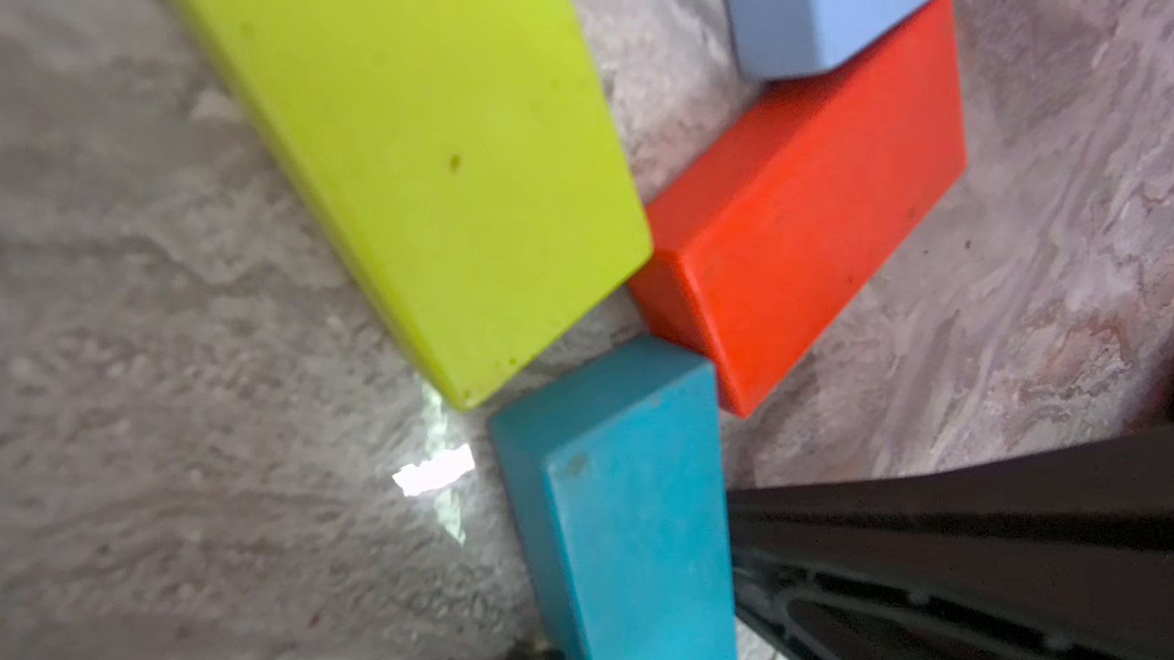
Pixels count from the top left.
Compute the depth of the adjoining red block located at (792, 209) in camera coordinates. 8 centimetres.
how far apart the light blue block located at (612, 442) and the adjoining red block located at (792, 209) 4 centimetres.
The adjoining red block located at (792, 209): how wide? 3 centimetres.
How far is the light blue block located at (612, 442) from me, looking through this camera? 7 centimetres.
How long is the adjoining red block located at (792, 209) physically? 6 centimetres.
